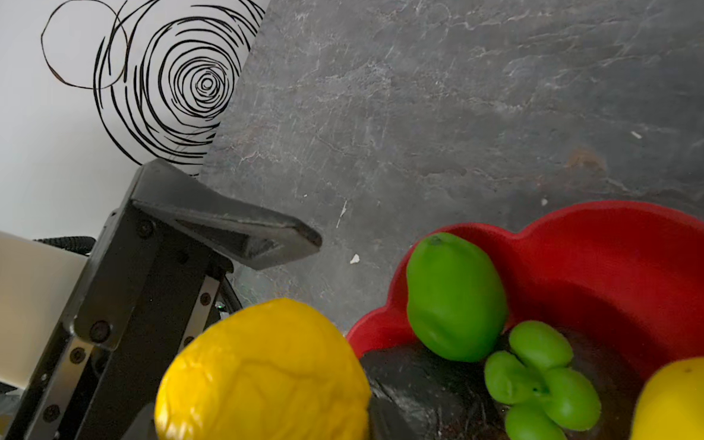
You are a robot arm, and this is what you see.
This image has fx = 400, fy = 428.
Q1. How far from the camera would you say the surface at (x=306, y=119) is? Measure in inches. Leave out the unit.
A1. 17.7

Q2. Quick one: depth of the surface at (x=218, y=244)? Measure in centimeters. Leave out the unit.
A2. 15.8

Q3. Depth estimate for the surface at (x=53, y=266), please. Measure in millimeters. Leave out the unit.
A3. 134

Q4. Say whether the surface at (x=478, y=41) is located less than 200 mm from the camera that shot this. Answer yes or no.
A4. No.

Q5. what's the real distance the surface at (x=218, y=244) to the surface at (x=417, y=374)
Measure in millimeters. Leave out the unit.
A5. 136

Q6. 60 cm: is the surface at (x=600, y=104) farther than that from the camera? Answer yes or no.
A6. No.

